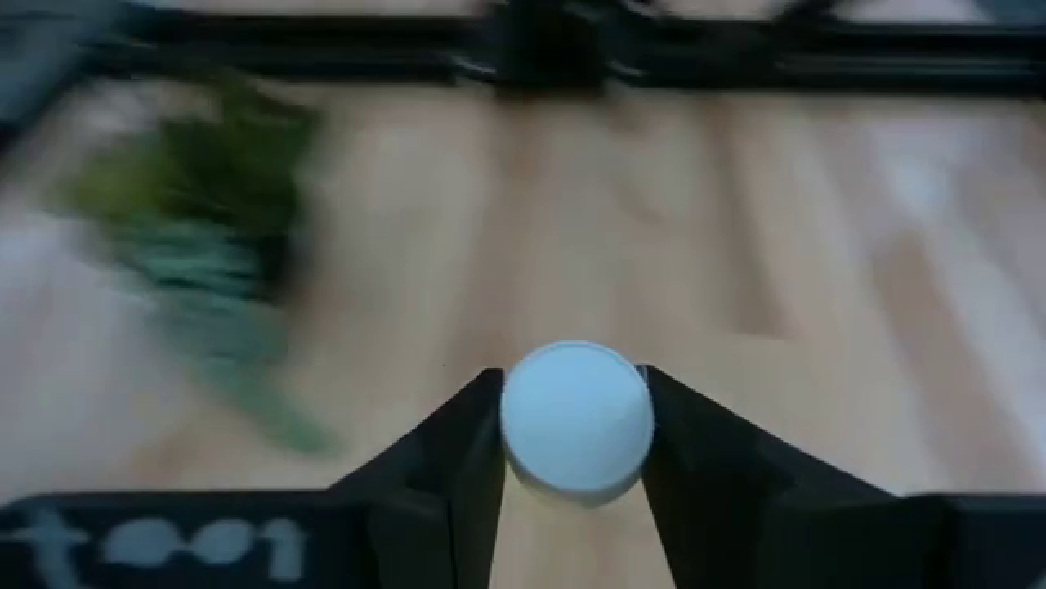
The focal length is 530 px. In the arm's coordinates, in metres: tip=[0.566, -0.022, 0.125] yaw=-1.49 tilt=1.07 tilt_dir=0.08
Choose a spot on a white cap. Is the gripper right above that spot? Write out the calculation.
White cap: at (576, 414)
Spot straight below the gripper: (576, 392)
Offset right in the image ≈ -0.002 m
Offset up in the image ≈ -0.013 m
Image right, in the arm's axes = (cos(yaw), sin(yaw)) = (cos(-1.49), sin(-1.49)) = (0.081, -0.997)
Image up, in the arm's axes = (-sin(yaw), cos(yaw)) = (0.997, 0.081)
Move = offset right * image right + offset up * image up = -0.002 * (0.081, -0.997) + (-0.013) * (0.997, 0.081) = (-0.013, 0.001) m
Target = tip + move = (0.566, -0.022) + (-0.013, 0.001) = (0.553, -0.021) m
Length of the move = sqrt((-0.013)^2 + 0.001^2) = 0.013 m
Lined up (within 0.02 m)? 0.013 < 0.02, so yes
